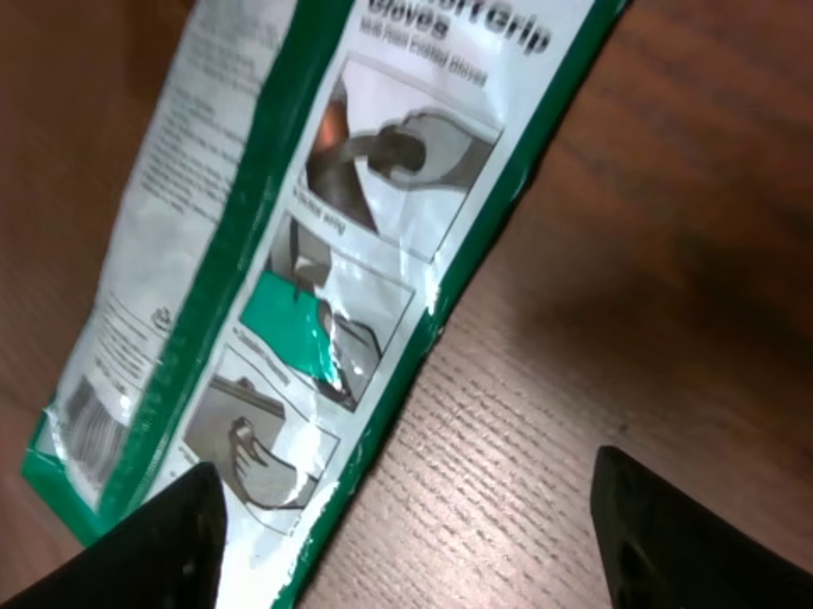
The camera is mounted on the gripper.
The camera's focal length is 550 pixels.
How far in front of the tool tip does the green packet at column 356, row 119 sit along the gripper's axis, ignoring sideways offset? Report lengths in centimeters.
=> 8.3 cm.
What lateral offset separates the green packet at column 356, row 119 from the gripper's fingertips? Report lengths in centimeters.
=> Left 1.1 cm.
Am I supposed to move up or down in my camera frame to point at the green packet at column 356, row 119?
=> Up.
